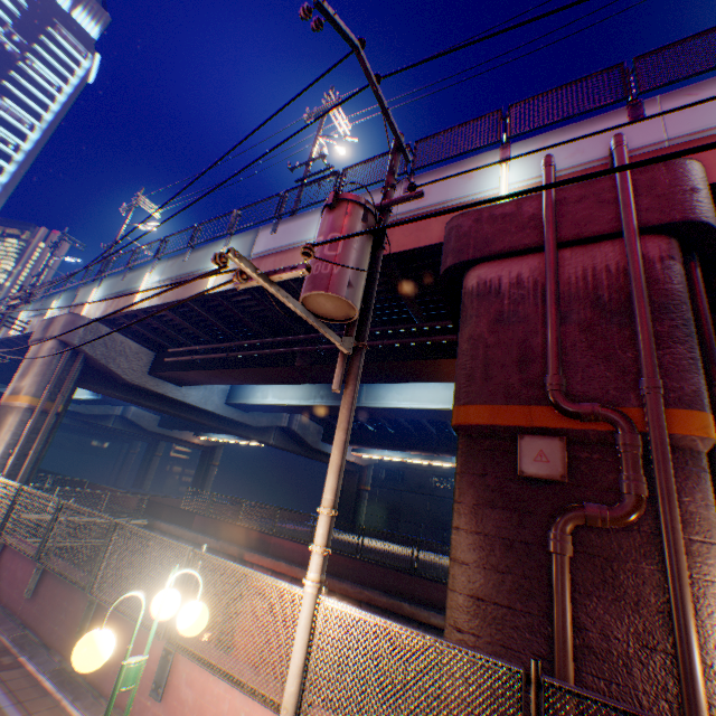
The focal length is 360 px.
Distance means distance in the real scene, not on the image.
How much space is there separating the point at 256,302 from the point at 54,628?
1006 cm

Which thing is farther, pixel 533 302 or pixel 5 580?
pixel 5 580

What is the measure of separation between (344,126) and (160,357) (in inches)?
597

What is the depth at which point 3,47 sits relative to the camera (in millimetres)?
45500

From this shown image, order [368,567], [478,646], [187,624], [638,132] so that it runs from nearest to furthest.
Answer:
[187,624] → [478,646] → [638,132] → [368,567]

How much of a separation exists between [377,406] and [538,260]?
41.3 ft

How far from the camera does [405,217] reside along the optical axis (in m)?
9.52

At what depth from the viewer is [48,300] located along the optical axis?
22531 mm

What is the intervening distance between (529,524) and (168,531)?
22.4m

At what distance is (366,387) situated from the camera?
18.8 metres

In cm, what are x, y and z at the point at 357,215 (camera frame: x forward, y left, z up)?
(487, 1, 194)

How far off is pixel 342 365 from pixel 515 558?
137 inches

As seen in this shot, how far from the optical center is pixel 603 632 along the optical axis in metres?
4.09

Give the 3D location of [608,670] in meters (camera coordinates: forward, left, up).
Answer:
(3.96, -2.76, -3.46)

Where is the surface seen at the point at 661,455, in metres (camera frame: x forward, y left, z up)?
(4.20, -3.57, -1.15)

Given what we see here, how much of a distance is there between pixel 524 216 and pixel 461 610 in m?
6.58

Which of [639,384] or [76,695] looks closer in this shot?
[639,384]

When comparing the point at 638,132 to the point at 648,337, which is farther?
the point at 638,132

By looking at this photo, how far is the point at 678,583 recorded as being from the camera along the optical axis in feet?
12.2

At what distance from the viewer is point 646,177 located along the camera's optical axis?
5.86 metres

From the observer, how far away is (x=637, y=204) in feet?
18.9

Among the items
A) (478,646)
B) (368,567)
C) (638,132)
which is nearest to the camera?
(478,646)

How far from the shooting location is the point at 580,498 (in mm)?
4695
